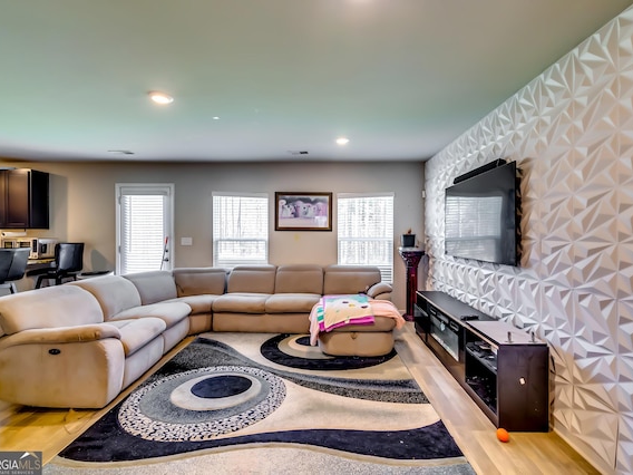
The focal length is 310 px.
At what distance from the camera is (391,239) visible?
5.03m

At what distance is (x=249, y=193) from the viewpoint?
517 cm

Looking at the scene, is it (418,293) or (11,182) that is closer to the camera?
(418,293)

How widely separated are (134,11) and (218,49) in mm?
471

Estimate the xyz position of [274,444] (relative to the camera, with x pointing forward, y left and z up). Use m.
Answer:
(1.91, 0.25, -1.27)

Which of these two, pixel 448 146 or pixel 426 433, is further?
pixel 448 146

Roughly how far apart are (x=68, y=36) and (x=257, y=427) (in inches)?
106

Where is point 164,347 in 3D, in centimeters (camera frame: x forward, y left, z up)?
(333, 159, -116)

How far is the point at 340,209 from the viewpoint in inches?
201

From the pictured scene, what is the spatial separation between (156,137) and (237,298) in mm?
2253

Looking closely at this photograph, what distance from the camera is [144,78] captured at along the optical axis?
94.5 inches

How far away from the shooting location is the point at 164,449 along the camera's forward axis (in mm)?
1895

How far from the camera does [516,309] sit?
2430 mm

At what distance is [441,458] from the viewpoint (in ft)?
5.81

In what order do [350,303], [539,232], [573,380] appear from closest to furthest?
1. [573,380]
2. [539,232]
3. [350,303]

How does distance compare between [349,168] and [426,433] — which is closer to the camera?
[426,433]

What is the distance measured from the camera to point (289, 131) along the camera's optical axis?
138 inches

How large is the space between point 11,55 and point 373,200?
4212mm

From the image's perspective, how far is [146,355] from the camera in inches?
116

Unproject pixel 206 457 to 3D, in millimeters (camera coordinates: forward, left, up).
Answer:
(1819, 630, -1273)

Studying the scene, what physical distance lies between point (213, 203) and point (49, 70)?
296cm

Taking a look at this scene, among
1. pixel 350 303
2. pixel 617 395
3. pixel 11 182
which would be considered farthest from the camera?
pixel 11 182

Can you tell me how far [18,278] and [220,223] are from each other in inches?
101
